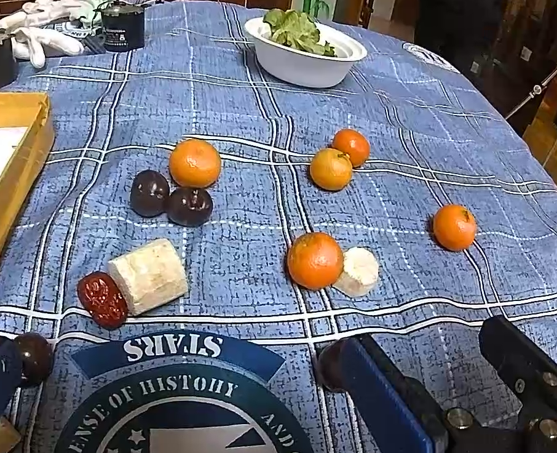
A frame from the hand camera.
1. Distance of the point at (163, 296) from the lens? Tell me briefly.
Estimated at 0.177 m.
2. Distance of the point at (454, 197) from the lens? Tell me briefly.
Estimated at 0.338 m.
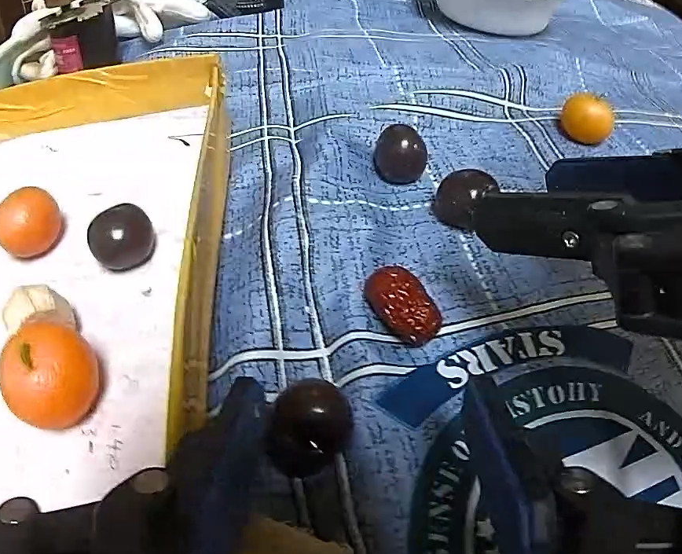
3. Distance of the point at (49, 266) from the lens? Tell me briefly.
Estimated at 0.192 m.
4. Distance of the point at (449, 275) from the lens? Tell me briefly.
Estimated at 0.190 m.
